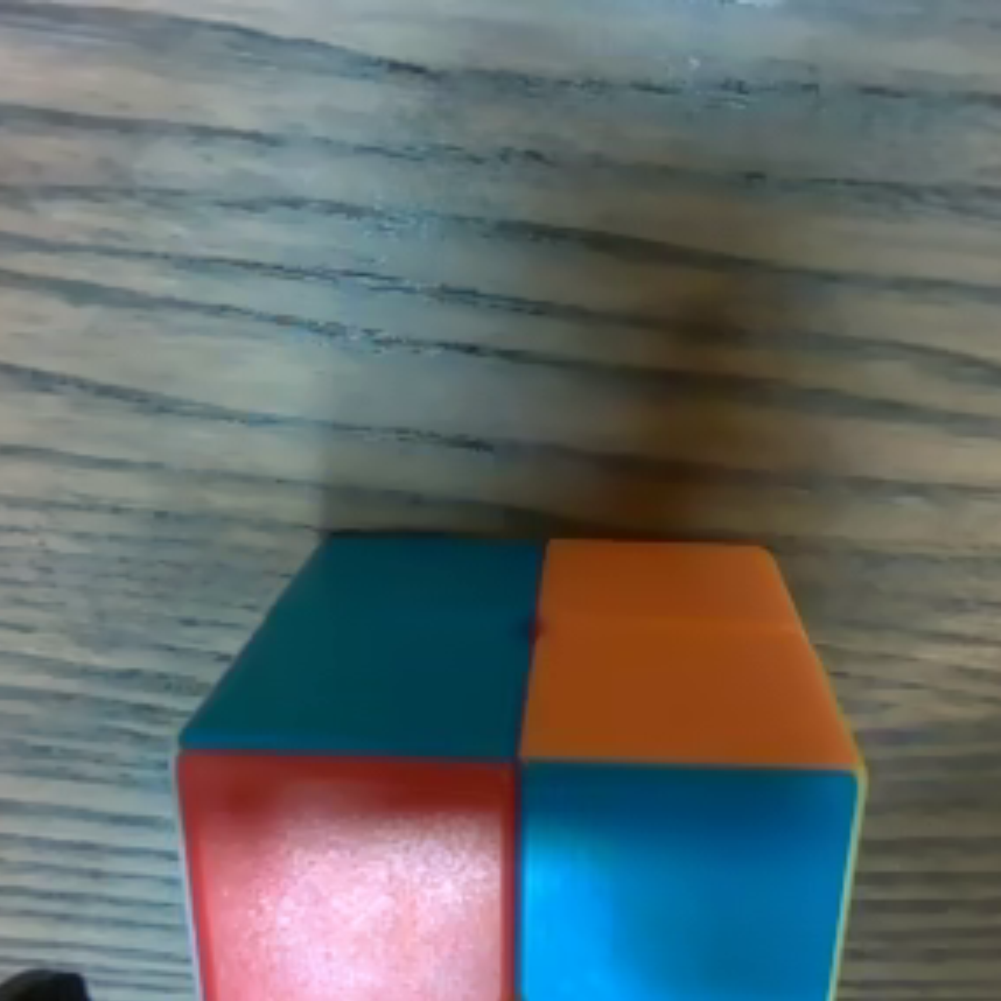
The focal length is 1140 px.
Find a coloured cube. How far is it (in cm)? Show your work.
Location: (523, 768)
Endpoints: (191, 889), (845, 904)
Span in the image = √((845 − 191)² + (904 − 889)²) = 654 px
Actual span ≈ 4.8 cm
Distance from the camera = focal length × actual span ÷ span in the image = 1140 × 4.8 ÷ 654 = 8.4 cm
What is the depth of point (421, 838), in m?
0.08
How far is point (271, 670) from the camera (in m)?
0.09
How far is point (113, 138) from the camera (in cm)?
11.1
